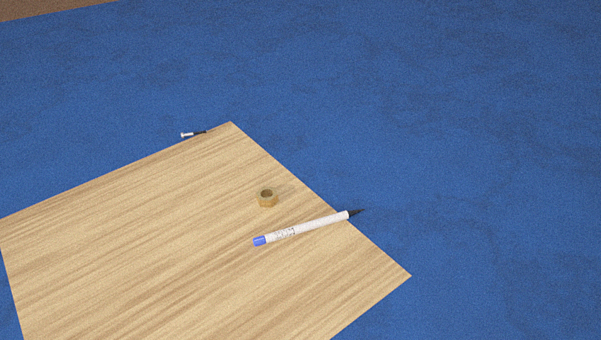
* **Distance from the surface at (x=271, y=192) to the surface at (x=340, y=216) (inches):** 3.0
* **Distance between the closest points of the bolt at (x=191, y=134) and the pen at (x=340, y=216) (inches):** 7.2
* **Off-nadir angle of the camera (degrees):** 49
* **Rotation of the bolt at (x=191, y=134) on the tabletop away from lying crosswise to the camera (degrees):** 13
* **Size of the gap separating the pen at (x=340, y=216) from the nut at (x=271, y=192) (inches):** 1.4
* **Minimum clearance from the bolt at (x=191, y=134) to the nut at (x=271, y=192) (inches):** 5.2
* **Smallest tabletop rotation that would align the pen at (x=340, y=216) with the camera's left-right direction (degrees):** 20
